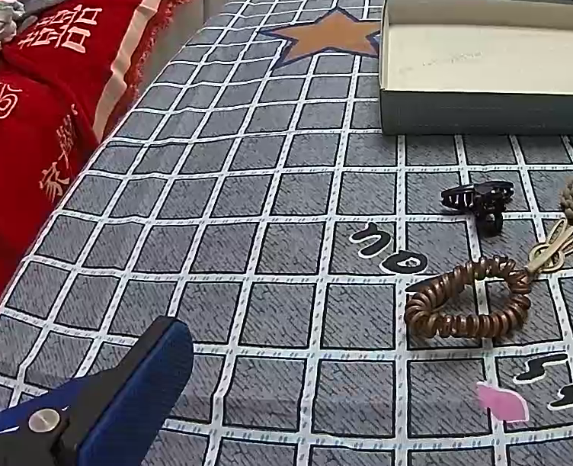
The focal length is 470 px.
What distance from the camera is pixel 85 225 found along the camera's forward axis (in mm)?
301

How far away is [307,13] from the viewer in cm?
50.6

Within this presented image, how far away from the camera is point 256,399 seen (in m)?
0.198

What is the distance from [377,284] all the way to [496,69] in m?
0.240

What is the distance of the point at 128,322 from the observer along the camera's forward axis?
243 mm

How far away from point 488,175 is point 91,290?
0.251m

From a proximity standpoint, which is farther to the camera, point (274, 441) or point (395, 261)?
point (395, 261)

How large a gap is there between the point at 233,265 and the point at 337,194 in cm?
7.6

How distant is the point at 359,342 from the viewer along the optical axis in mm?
210

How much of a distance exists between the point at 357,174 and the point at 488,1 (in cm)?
27.8

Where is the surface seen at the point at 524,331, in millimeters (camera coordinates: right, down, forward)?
(107, 48, 194)

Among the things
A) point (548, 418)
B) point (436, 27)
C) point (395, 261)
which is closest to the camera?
point (548, 418)

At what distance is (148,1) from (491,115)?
1145mm

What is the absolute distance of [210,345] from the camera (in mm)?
224

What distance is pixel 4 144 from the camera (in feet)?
2.399

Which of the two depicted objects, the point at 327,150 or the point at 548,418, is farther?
the point at 327,150

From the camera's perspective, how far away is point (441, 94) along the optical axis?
0.917 feet

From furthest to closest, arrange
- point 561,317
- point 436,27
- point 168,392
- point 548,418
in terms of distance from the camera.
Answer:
point 436,27
point 561,317
point 548,418
point 168,392

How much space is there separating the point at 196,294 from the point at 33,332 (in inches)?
4.13

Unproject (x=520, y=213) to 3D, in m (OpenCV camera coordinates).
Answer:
(0.132, -0.010, 0.244)

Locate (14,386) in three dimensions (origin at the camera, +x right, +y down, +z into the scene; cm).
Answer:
(-15.3, 8.5, 21.7)

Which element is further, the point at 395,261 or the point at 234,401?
the point at 395,261

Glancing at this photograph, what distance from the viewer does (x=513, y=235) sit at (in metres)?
0.234
